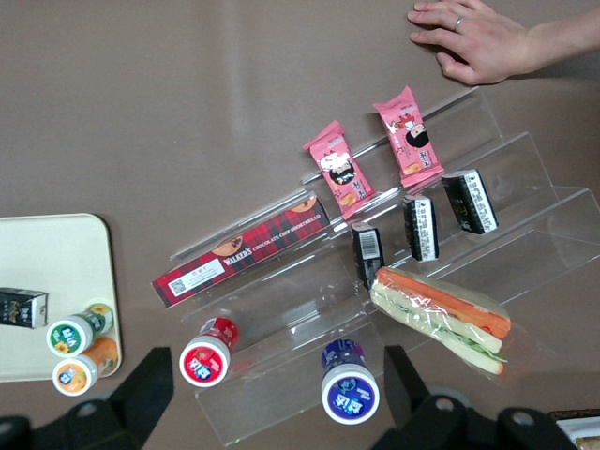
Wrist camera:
Q: I need to know: is point [82, 425] nearer the camera than point [412, 297] is?
A: Yes
Q: Tell me which of point [407, 315] and point [228, 169] sits nearer to the lens.
A: point [407, 315]
Q: How far is point [17, 52] from where the picture was taken (mm)?
A: 541
Q: Along the viewing direction, how far away is point [292, 322] (mm)?
A: 566
Q: How much is the distance from point [292, 322] to point [407, 315] (mm)?
A: 235
